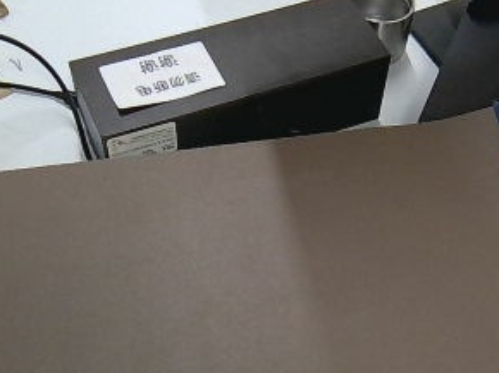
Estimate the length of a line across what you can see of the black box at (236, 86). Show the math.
Physical span ≈ 22.7 cm
Edge pixels: (88, 124), (385, 49)
Span in the image = √((385 - 88)² + (124 - 49)²) = 306 px
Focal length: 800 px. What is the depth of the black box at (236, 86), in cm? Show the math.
Depth = focal length · physical span / span in the image = 800 · 22.7 / 306 = 59.3 cm
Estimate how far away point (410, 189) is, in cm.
48.7
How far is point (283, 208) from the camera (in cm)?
47.5
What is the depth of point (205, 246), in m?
0.46
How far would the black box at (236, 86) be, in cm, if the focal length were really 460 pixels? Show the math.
Depth = focal length · physical span / span in the image = 460 · 22.7 / 306 = 34.1 cm
